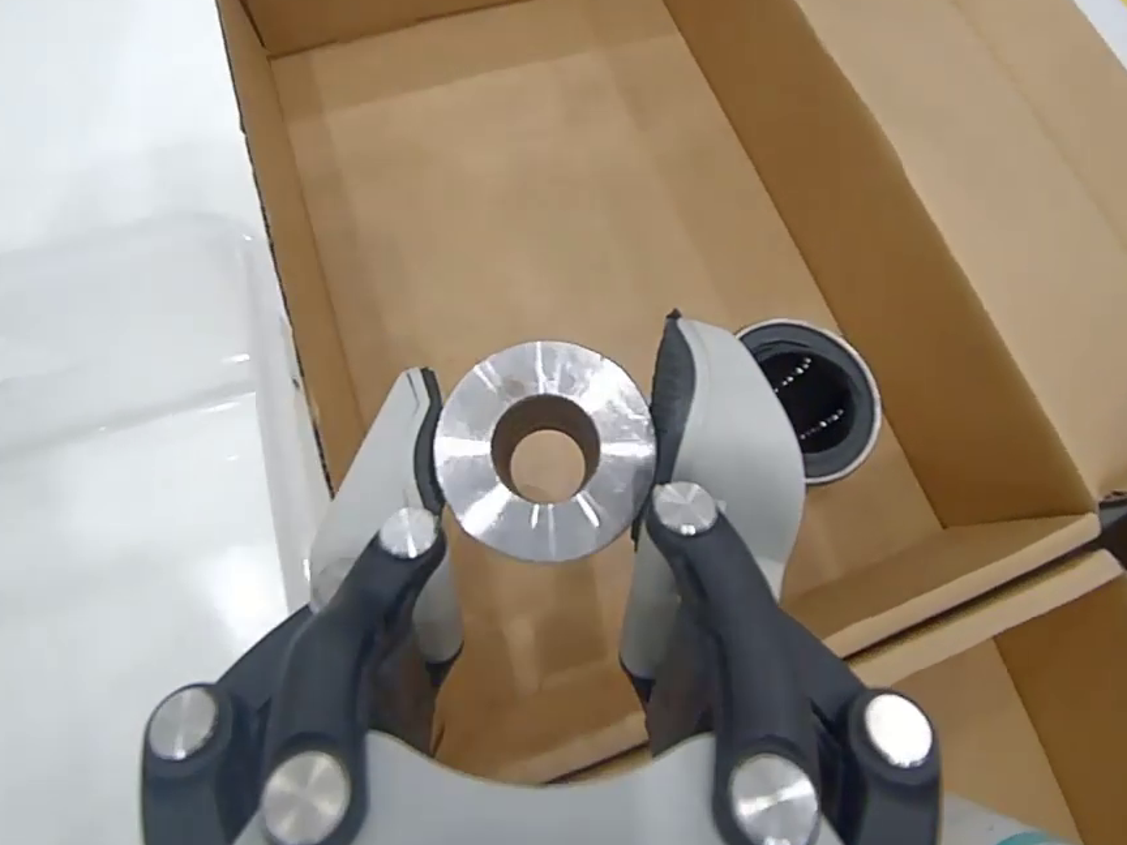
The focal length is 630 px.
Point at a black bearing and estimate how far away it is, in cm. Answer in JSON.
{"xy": [811, 415], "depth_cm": 20.1}
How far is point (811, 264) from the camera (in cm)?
27.6
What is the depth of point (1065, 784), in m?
0.212
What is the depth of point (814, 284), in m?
0.276
